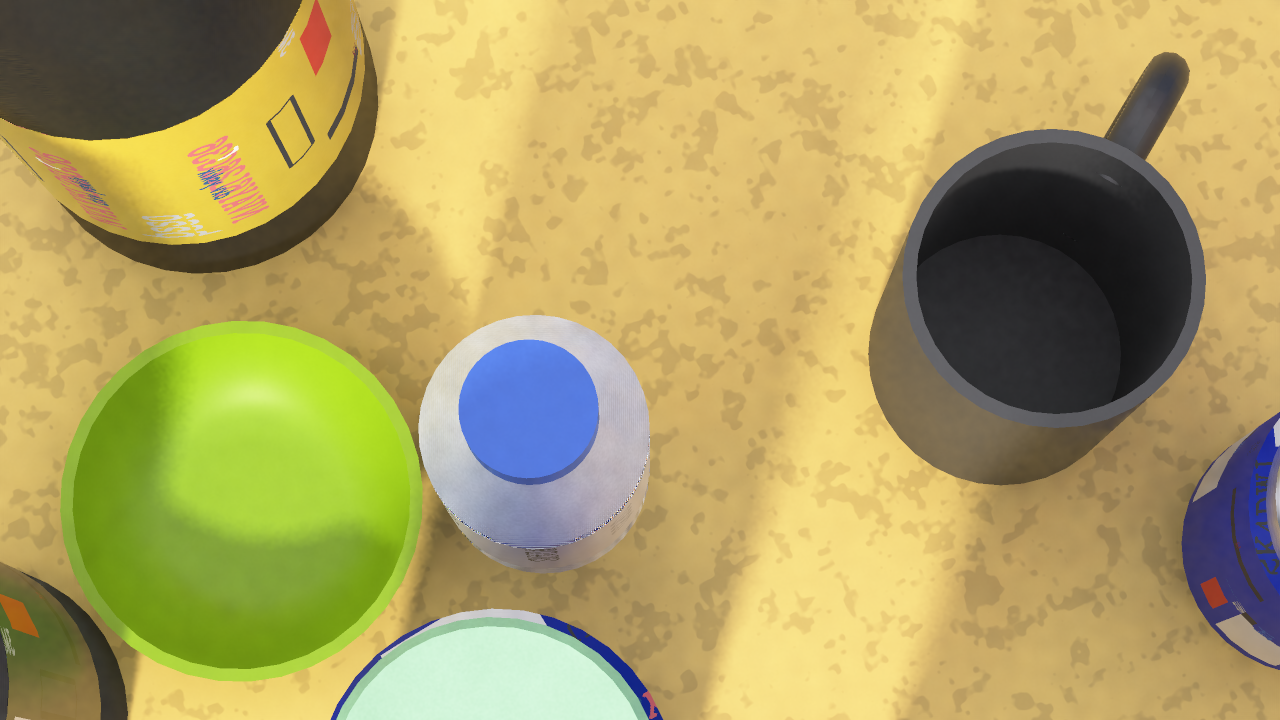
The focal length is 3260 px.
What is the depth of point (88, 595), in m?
0.777
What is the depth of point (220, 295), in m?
0.814
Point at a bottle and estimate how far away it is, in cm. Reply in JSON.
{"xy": [537, 442], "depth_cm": 69.5}
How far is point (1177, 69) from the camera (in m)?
0.731
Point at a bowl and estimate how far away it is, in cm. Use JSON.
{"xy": [241, 501], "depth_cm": 80.2}
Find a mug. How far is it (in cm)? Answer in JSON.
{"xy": [1040, 295], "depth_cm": 80.9}
